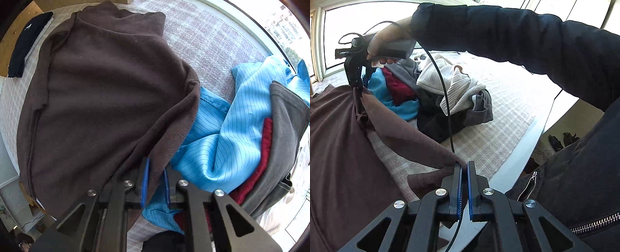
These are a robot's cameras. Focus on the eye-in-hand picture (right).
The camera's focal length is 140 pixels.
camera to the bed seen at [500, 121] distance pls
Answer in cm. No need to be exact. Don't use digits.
Forty-one centimetres
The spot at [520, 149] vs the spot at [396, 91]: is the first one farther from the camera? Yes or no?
Yes
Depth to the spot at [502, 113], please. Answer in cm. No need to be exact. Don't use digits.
Forty-five centimetres
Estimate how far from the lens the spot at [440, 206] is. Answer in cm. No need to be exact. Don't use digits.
Seven centimetres
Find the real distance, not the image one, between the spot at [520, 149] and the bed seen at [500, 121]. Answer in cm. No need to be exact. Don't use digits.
Eleven centimetres
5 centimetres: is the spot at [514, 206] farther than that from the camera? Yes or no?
Yes
